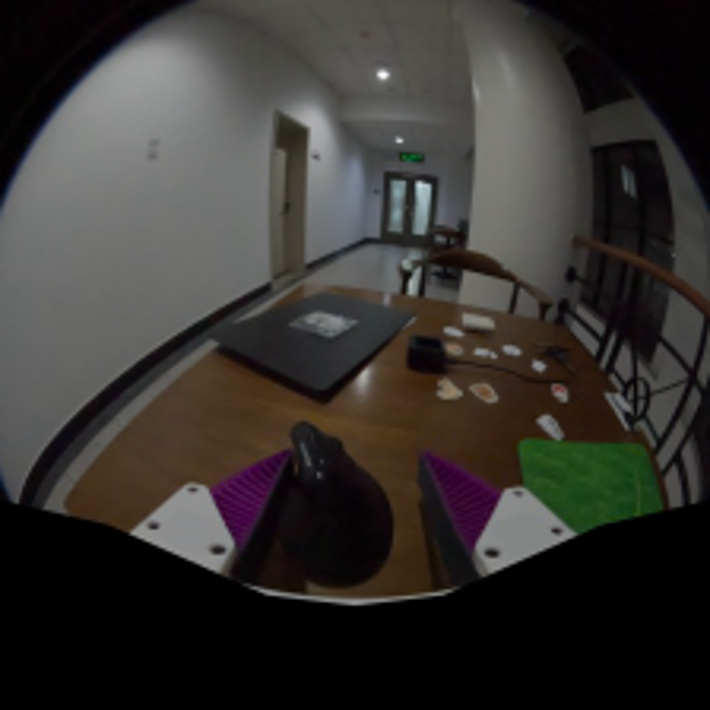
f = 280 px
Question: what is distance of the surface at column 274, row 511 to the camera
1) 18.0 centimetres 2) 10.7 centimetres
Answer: 2

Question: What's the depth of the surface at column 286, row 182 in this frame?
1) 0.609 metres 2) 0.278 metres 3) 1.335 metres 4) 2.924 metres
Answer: 4

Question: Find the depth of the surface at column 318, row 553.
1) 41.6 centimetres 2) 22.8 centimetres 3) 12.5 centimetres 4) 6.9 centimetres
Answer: 3

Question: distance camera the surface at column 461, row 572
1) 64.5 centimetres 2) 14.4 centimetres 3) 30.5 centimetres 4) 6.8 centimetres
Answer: 4

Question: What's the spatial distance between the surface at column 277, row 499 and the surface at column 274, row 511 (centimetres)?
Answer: 0.8 centimetres

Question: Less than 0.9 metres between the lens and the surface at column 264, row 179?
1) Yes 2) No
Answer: 2

